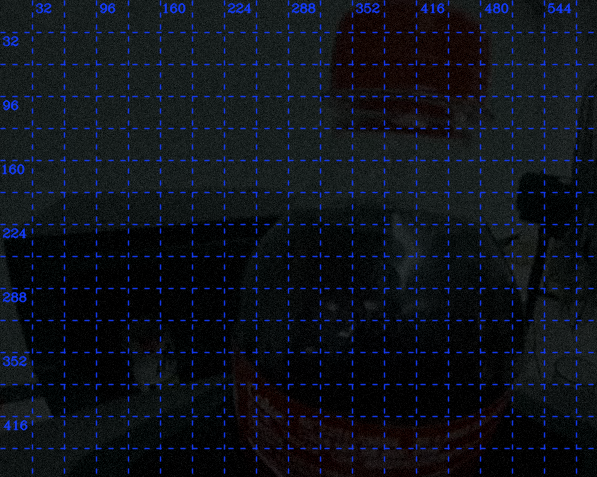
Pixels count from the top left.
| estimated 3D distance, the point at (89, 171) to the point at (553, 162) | 277.7cm |
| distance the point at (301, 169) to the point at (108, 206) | 74.2cm |
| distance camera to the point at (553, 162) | 192.5cm |
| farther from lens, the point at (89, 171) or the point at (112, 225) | The point at (89, 171) |
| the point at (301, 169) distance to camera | 102.0cm |
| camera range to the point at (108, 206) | 33.9cm |
